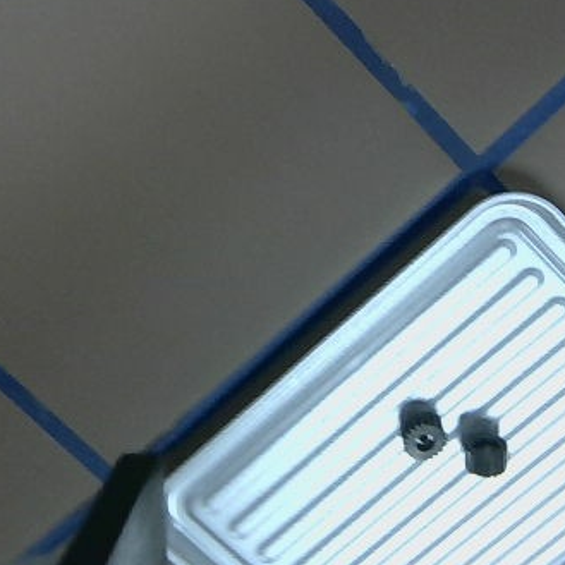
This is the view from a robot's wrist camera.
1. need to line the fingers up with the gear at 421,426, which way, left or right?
Right.
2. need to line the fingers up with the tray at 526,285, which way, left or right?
Right.
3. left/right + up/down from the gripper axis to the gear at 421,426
2.6 cm to the right, then 8.6 cm down.
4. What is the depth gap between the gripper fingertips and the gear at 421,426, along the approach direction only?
Roughly 21.9 cm.
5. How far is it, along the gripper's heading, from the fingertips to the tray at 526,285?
Roughly 21.8 cm.
